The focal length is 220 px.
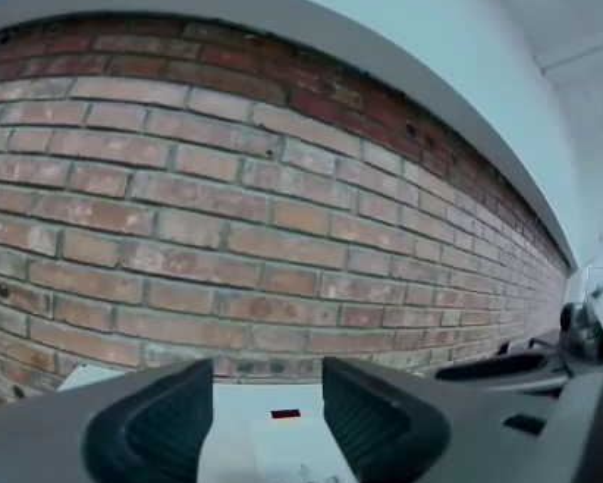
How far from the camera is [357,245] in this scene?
450 mm

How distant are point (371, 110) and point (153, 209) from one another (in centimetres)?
49.6

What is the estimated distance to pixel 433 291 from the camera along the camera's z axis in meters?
0.553

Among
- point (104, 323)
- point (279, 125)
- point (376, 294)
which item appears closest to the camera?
point (104, 323)

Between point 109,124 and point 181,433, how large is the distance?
0.446 meters

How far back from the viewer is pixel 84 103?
247 mm

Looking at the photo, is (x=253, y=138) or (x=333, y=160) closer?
(x=253, y=138)

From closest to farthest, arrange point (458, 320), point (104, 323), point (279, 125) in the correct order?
point (104, 323) → point (279, 125) → point (458, 320)

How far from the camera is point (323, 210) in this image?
0.419 m

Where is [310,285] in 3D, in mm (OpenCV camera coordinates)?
(17, 82, 410)

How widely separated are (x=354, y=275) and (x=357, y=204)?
142 millimetres

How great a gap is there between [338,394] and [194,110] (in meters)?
0.430

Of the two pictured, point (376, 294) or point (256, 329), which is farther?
point (376, 294)

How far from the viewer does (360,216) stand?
453 millimetres

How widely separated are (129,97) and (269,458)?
558mm

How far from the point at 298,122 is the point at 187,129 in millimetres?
205

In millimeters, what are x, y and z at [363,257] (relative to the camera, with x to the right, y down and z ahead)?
(127, 33, 456)

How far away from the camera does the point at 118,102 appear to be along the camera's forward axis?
10.75 inches

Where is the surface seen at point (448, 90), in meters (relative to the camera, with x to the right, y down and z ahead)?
(0.328, -0.328, 0.401)

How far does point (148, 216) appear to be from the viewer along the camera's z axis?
302mm

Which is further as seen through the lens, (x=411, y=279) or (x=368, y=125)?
(x=411, y=279)

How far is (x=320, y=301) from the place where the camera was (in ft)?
1.373

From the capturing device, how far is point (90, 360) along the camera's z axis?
25.2cm
